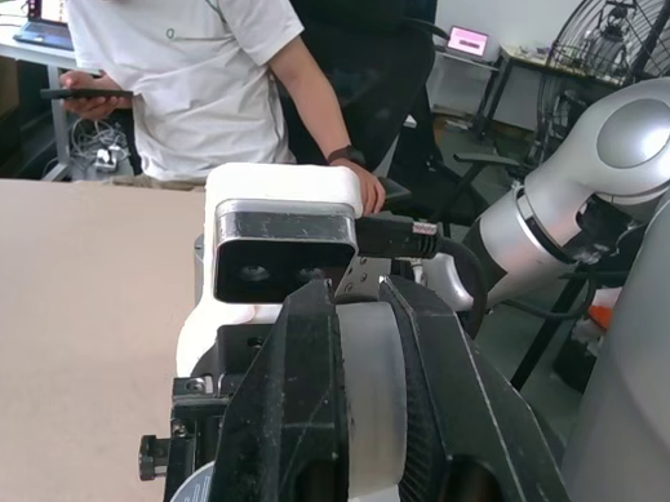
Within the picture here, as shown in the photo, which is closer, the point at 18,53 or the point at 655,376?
the point at 655,376

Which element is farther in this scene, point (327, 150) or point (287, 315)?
point (327, 150)

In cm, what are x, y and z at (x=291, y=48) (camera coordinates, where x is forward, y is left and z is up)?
(99.4, 8.6, 39.4)

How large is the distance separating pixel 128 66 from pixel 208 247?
1002 mm

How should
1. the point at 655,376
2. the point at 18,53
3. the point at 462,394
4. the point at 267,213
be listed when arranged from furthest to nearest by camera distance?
the point at 18,53, the point at 655,376, the point at 267,213, the point at 462,394

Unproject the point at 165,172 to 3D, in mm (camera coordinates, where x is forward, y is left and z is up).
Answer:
(1046, 351, 164)

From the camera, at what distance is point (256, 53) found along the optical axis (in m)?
0.985

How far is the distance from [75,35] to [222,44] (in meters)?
0.350

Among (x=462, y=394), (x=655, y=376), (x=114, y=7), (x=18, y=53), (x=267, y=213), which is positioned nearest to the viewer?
(x=462, y=394)

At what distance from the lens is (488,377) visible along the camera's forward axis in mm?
69

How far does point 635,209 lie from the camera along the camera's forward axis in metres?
0.283

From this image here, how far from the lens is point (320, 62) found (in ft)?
3.825

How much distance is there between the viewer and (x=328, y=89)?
1.028m

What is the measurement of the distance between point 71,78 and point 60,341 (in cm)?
65.9

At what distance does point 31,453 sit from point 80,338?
105 mm

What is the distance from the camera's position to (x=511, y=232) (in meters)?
0.322

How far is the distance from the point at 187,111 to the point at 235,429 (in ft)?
3.377

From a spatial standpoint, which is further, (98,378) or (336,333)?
(98,378)

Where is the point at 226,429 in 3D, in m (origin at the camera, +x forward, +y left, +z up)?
(0.064, 0.014, -0.023)

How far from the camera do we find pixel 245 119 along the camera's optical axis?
103.4cm

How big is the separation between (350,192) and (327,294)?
0.214 ft

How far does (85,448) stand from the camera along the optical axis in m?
0.296

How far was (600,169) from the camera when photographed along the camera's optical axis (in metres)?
0.283
